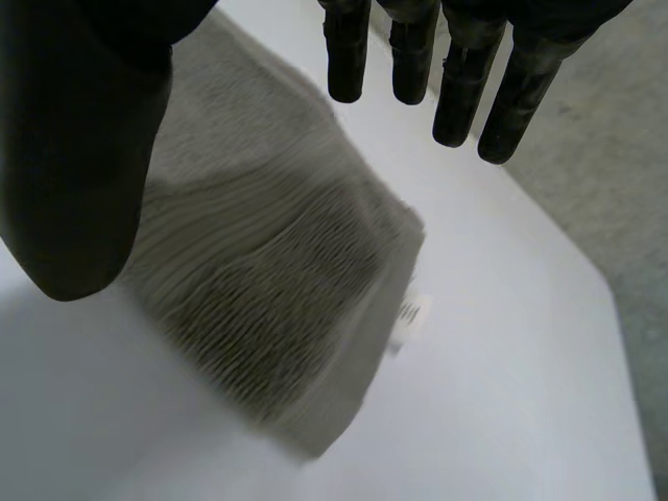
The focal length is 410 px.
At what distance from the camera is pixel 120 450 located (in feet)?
0.417

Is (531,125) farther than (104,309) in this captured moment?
Yes

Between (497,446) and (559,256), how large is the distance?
0.363 metres

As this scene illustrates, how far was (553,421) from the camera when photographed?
291 mm

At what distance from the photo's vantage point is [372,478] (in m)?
0.173

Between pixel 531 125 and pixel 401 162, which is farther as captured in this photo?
pixel 531 125

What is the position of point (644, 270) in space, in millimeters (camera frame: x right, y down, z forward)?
(445, 34, 577)

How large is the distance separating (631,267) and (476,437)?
0.505 m

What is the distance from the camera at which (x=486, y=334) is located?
29.5 centimetres

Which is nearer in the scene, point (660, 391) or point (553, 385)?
point (553, 385)

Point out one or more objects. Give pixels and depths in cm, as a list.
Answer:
- small white label (409, 316): 24.8 cm

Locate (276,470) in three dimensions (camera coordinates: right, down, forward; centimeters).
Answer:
(-2.0, 8.3, 15.2)

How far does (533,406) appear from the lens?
283mm

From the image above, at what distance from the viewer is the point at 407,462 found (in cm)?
18.8

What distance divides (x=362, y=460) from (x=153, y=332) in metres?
0.102

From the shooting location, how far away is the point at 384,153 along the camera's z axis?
1.223 ft

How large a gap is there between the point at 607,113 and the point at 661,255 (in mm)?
211

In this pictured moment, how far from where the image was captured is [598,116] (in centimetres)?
52.9
